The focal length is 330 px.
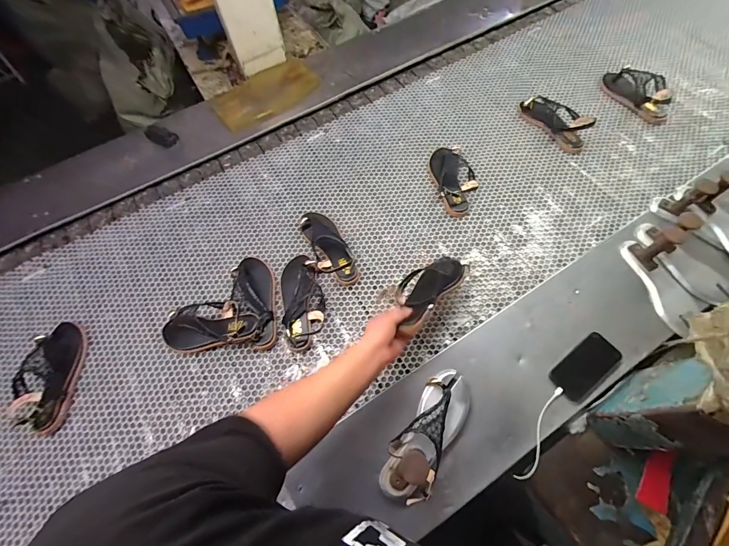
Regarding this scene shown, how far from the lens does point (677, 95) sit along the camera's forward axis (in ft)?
3.60

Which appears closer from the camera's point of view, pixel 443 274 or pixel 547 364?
pixel 443 274

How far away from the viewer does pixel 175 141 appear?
41.78 inches

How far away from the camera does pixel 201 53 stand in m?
1.18

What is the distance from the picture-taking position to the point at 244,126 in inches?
41.56

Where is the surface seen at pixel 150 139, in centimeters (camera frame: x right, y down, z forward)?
(-66.2, -41.4, 102.5)

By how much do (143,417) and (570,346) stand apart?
3.106 ft

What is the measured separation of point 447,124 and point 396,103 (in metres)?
0.19

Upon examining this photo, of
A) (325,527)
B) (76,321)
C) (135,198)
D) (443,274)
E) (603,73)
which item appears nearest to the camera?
(325,527)

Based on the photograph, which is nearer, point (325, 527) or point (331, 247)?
point (325, 527)

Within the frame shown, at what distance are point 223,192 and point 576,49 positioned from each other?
1360mm

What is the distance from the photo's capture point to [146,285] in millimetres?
868

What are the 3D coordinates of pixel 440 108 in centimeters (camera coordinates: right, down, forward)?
(25.4, -55.0, 110.7)

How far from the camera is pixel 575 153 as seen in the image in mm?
978

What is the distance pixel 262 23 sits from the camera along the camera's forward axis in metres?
1.03

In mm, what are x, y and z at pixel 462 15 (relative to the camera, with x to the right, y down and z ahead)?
(382, -1000, 1287)

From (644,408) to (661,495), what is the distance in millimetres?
245

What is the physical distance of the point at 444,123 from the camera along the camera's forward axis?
3.535 feet

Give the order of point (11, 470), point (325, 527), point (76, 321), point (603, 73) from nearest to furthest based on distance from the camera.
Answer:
point (325, 527) < point (11, 470) < point (76, 321) < point (603, 73)

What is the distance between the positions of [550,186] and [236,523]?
1.03 meters

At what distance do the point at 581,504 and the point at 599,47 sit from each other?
4.864 ft

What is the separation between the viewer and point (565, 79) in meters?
1.15
